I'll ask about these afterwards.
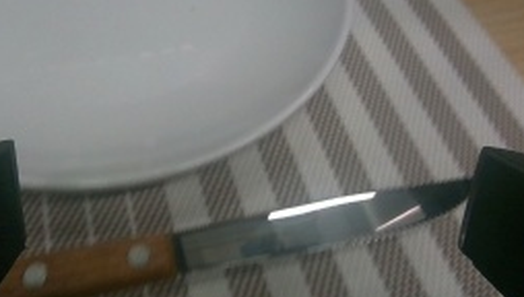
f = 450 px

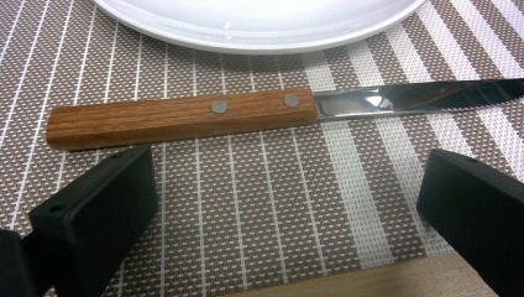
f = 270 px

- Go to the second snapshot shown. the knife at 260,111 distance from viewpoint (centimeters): 10
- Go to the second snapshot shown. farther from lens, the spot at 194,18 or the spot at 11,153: spot at 194,18
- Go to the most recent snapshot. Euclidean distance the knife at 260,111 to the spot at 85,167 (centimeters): 7
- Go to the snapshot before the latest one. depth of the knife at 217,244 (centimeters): 13
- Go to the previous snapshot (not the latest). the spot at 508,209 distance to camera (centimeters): 8
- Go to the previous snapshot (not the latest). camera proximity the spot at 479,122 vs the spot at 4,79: spot at 4,79
